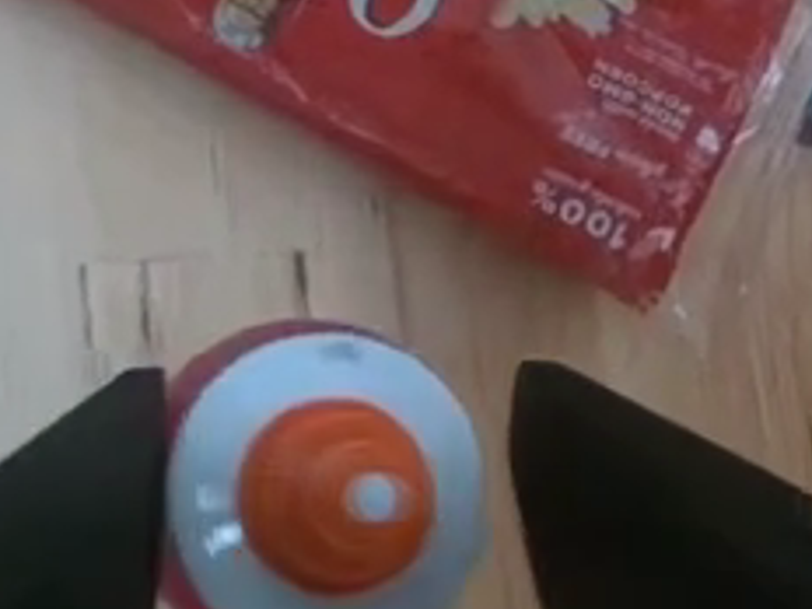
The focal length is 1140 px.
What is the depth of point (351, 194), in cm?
19.9
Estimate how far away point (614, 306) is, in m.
0.195
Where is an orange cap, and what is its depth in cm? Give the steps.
Position in the image: (337, 484)
Edges: (239, 497), (432, 497)
Span in pixels = 432 − 239 = 193 px
Real span ≈ 1.5 cm
Distance = focal length × real span / span in pixels = 1140 × 1.5 / 193 = 8.9 cm
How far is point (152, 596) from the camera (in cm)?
9.3
